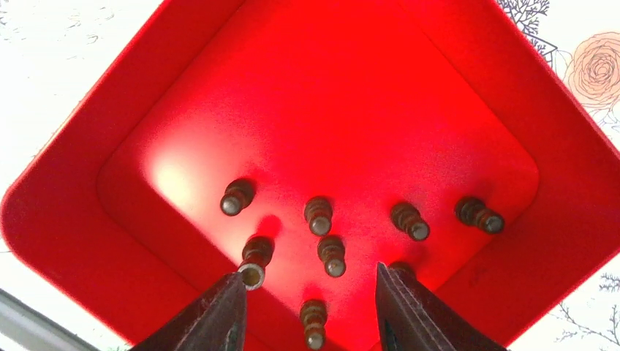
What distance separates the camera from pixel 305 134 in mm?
164

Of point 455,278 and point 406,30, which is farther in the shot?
point 455,278

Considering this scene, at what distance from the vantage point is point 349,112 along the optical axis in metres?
0.163

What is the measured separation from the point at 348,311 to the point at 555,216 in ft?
0.395

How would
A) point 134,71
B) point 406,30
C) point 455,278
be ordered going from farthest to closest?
point 455,278
point 406,30
point 134,71

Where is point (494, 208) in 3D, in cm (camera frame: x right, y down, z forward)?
(10.3, 1.7, 17.5)

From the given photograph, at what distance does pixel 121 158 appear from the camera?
0.164 m

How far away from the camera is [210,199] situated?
0.170m

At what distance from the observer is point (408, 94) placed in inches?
6.37

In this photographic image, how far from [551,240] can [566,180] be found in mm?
30

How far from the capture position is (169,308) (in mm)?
152

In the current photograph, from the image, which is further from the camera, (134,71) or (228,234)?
(228,234)

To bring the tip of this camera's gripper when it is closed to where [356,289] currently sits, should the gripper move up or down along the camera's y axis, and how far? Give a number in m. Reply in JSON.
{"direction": "down", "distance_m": 0.031}

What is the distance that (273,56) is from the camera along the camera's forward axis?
0.513ft

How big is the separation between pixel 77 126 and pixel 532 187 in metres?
0.218

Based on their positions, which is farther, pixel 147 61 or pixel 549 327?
pixel 549 327

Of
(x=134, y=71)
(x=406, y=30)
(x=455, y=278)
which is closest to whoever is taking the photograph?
(x=134, y=71)

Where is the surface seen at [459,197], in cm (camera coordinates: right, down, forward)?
(8.2, 1.0, 17.3)

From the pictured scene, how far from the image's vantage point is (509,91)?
0.135 metres

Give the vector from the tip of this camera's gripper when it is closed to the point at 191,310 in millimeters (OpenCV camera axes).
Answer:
(-28, -5, -27)

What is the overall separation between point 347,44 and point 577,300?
205 millimetres

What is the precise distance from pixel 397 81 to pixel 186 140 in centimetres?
11.3

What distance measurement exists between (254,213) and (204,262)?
0.041m

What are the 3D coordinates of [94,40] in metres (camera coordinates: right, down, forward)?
(-0.108, -0.069, 0.155)

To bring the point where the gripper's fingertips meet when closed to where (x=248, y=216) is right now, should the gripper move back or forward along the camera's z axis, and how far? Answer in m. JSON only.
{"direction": "forward", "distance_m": 0.077}

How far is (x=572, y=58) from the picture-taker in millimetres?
163

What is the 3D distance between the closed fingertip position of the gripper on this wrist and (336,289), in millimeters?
93
